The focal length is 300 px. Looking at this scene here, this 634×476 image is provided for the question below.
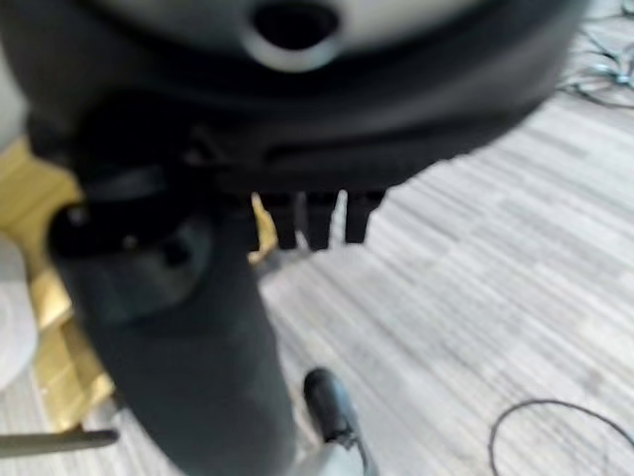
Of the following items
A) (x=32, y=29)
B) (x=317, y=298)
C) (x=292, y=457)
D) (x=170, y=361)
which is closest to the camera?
(x=32, y=29)

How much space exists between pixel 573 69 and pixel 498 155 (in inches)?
11.37

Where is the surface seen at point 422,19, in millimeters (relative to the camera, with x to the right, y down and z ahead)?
(15, -32, 42)

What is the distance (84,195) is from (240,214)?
1.29 inches

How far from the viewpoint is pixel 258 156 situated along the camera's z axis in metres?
0.058

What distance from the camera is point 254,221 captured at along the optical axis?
0.284ft

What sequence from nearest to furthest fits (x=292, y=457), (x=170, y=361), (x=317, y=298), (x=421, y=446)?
1. (x=170, y=361)
2. (x=292, y=457)
3. (x=421, y=446)
4. (x=317, y=298)

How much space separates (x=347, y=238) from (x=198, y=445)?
0.298 feet

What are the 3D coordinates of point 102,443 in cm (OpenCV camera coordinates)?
(-36.6, 33.5, 50.7)

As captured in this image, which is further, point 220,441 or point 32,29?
point 220,441

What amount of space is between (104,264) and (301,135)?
43mm

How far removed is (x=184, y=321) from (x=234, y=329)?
1.3 centimetres

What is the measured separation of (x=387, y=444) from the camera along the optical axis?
45.3cm

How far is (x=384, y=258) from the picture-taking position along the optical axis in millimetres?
578

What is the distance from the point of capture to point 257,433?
0.293 feet

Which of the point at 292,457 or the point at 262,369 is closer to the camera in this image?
the point at 262,369

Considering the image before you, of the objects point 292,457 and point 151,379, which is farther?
point 292,457

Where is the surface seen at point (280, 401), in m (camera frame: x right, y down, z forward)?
(-0.011, 0.049, 0.095)

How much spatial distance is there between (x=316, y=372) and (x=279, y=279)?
0.193 meters

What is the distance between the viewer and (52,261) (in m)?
0.056

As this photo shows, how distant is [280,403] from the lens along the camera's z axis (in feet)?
0.313

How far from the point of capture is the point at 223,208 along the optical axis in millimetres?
74

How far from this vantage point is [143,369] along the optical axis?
0.069 m
